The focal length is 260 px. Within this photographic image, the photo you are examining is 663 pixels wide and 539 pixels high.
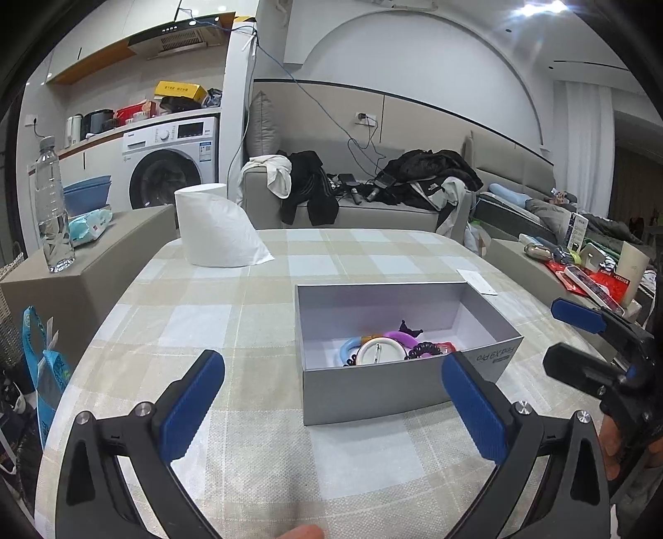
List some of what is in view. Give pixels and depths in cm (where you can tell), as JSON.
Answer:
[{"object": "open grey box", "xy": [373, 394], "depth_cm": 15.5}, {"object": "water bottle", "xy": [52, 212]}, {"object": "white round badge", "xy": [379, 353], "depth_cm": 19.7}, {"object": "sofa", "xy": [352, 216], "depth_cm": 125.1}, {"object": "white paper roll", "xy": [211, 226], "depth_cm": 35.0}, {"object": "purple bangle", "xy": [404, 337]}]

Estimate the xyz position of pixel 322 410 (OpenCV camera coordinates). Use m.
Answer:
(-0.006, 0.085, 0.156)

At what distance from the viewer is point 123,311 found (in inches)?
9.63

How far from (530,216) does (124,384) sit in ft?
7.241

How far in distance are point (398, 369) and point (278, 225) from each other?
115.2 cm

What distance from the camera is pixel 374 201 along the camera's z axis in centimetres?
136.9

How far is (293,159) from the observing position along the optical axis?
1319mm

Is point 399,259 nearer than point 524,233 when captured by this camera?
Yes

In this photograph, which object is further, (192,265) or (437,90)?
(437,90)

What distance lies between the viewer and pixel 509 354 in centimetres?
17.2

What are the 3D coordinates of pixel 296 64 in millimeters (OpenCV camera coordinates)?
(-253, -1624, 1366)

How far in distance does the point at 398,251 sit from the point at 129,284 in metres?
0.513

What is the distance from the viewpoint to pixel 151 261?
14.59 inches

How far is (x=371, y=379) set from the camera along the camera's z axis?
0.480 feet

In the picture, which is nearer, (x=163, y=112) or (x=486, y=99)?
(x=163, y=112)

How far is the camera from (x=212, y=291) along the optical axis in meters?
0.311

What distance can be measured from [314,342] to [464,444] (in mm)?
161

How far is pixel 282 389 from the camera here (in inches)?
7.64
